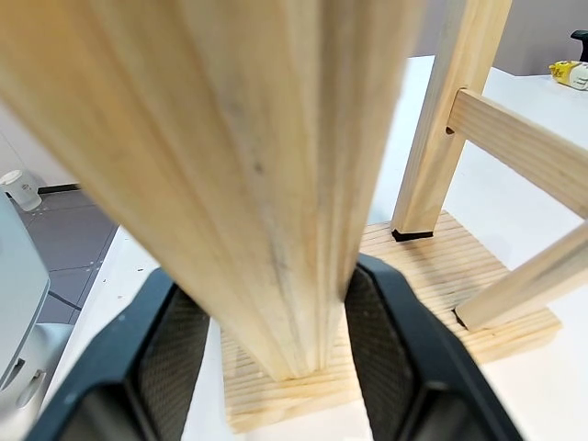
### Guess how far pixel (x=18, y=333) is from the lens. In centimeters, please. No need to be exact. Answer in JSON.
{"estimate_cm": 18}

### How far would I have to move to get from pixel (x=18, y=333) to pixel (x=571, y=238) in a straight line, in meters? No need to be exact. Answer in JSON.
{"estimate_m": 0.31}

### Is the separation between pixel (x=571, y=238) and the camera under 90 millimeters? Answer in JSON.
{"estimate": false}

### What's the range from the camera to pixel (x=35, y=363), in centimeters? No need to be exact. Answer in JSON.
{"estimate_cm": 20}

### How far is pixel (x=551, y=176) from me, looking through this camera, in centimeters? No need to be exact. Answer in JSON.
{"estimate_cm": 13}

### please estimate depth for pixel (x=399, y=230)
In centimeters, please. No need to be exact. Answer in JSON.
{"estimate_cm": 24}

